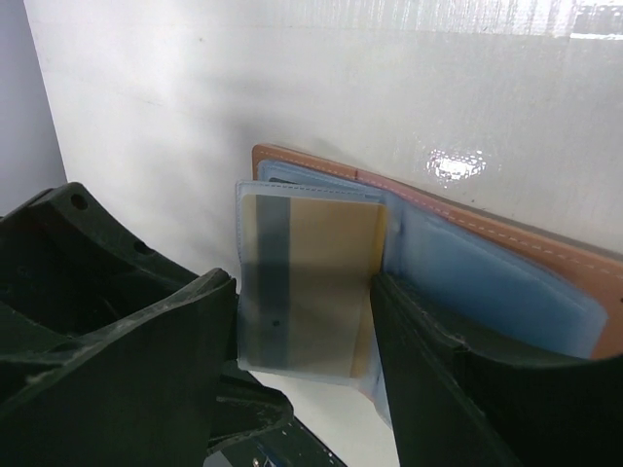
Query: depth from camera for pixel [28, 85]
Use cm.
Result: Close to 49.2 centimeters.
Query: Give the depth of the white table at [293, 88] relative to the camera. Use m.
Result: 0.157 meters, roughly.
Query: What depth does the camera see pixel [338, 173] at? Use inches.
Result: It's 6.0 inches away.
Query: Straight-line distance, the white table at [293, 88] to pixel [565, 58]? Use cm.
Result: I'd say 9.6 centimeters.
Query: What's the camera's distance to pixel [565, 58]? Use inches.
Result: It's 3.7 inches away.
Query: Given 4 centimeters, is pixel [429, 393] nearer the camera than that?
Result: No
